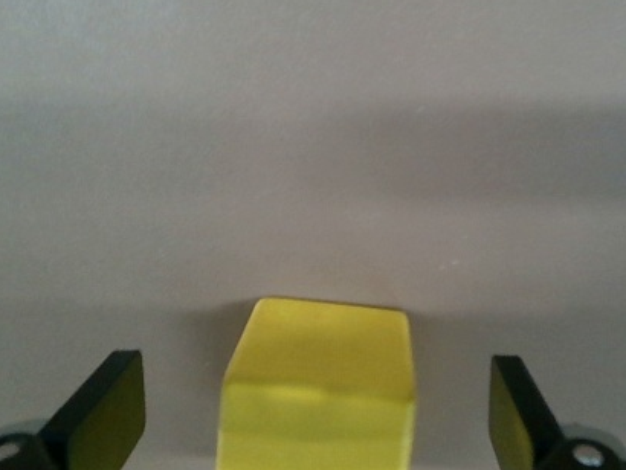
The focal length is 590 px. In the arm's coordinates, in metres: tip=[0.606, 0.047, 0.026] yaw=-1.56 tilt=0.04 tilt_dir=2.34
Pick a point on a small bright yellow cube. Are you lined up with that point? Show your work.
Small bright yellow cube: at (315, 403)
Where the gripper would land: (322, 369)
Offset right in the image ~ 0.000 m
Offset up in the image ~ 0.000 m
Image right, in the arm's axes = (cos(yaw), sin(yaw)) = (cos(-1.56), sin(-1.56)) = (0.011, -1.000)
Image up, in the arm's axes = (-sin(yaw), cos(yaw)) = (1.000, 0.011)
Move = offset right * image right + offset up * image up = 0.000 * (0.011, -1.000) + 0.000 * (1.000, 0.011) = (0.000, 0.000) m
Target = tip + move = (0.606, 0.047) + (0.000, 0.000) = (0.606, 0.047) m
Distance to move = sqrt(0.000**2 + 0.000**2) = 0.000 m
Lined up (within 0.02 m)? 0.000 < 0.02, so yes
